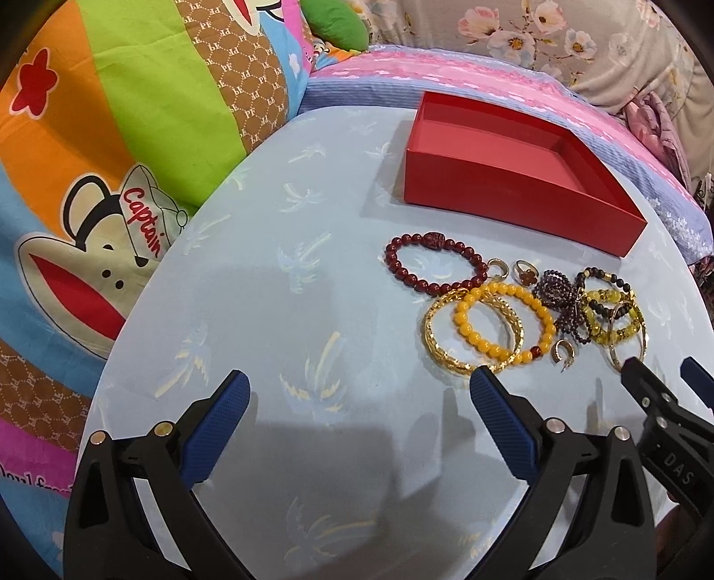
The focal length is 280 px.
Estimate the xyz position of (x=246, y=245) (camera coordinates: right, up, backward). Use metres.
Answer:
(-0.086, 0.035, -0.201)

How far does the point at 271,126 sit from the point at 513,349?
0.41 metres

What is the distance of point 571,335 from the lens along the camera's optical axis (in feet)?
0.47

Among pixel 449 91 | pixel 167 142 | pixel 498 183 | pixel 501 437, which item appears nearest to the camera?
pixel 501 437

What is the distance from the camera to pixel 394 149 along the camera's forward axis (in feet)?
0.95

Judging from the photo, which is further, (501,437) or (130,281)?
(130,281)

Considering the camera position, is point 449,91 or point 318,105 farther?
point 318,105

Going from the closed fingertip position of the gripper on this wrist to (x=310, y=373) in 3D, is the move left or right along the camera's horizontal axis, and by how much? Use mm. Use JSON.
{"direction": "left", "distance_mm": 25}

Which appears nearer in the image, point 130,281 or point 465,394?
point 465,394

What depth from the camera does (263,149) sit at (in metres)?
0.31

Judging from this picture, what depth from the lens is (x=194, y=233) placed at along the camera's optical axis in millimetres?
215

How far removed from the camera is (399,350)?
148 millimetres

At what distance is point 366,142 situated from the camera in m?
0.30

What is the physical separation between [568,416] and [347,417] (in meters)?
0.13

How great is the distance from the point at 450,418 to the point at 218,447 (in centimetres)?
10.8

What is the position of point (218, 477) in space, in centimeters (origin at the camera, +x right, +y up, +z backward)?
(-7.3, -9.8, -10.5)

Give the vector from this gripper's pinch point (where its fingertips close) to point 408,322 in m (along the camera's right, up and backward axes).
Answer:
(0.030, 0.016, -0.028)

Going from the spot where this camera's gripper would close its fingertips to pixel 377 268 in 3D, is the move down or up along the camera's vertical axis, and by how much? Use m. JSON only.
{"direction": "up", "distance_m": 0.049}

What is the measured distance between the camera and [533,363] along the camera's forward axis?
13.7 centimetres

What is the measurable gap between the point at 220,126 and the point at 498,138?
37.7 centimetres

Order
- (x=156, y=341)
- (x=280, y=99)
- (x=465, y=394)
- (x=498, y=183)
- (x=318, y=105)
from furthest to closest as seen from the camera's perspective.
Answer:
(x=318, y=105)
(x=280, y=99)
(x=498, y=183)
(x=156, y=341)
(x=465, y=394)

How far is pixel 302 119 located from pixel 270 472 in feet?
1.50

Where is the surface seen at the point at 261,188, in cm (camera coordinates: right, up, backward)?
(-9.4, 10.0, -24.7)

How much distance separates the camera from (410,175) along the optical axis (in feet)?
0.65

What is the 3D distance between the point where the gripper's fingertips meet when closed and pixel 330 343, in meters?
0.03

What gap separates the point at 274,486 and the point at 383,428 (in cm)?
6.3

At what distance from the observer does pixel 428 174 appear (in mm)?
193
